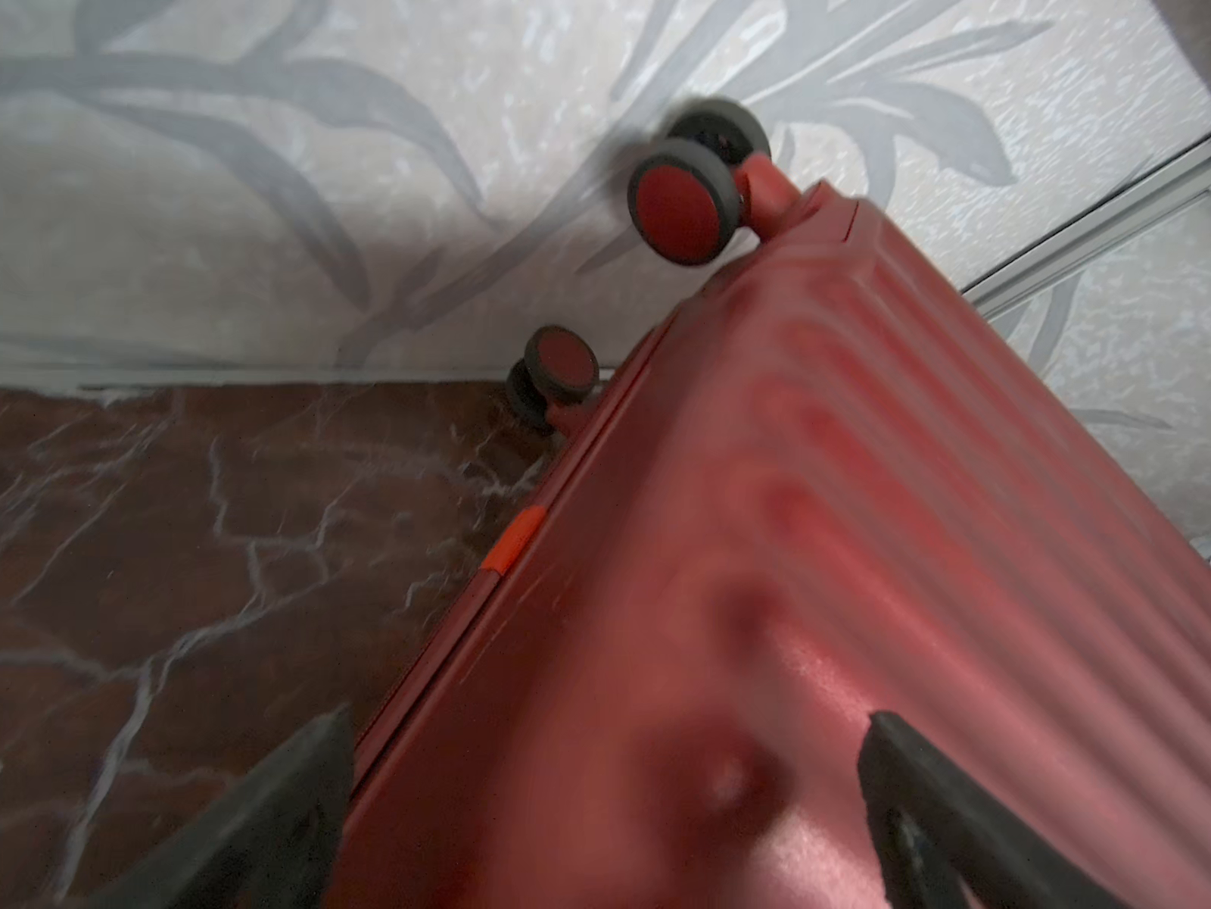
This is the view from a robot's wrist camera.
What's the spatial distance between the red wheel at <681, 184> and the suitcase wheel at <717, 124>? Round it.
4 cm
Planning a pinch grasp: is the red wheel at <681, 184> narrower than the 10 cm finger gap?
Yep
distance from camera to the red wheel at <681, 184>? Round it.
24 cm
